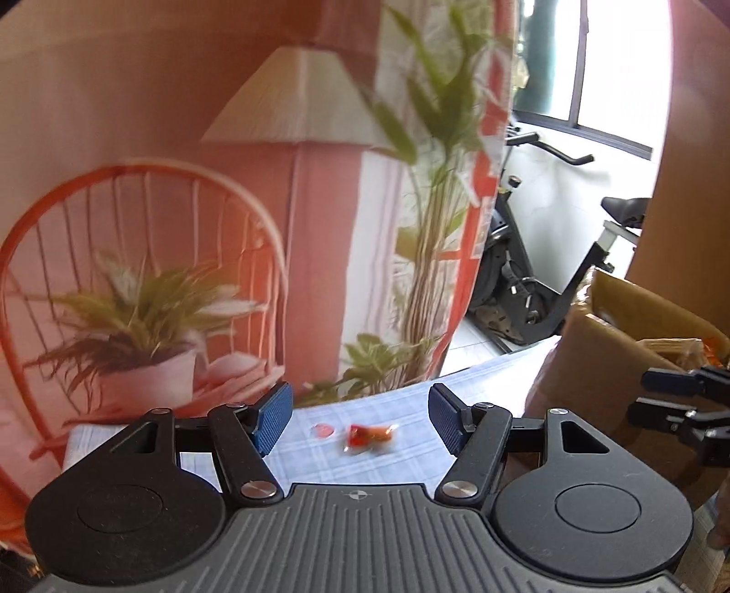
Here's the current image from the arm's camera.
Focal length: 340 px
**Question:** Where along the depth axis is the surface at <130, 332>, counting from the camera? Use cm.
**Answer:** From where the picture was taken, the surface at <130, 332> is about 34.0 cm away.

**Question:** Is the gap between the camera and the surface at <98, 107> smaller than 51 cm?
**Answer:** Yes.

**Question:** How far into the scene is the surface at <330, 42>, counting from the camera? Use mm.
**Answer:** The distance from the camera to the surface at <330, 42> is 314 mm.

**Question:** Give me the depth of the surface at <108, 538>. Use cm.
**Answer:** Seen from the camera, the surface at <108, 538> lies at a depth of 3.6 cm.

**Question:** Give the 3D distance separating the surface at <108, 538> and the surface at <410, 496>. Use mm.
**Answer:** The estimated distance from the surface at <410, 496> to the surface at <108, 538> is 57 mm.

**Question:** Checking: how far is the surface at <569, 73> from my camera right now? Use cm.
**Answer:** Along the camera's viewing axis, the surface at <569, 73> is 111.2 cm out.

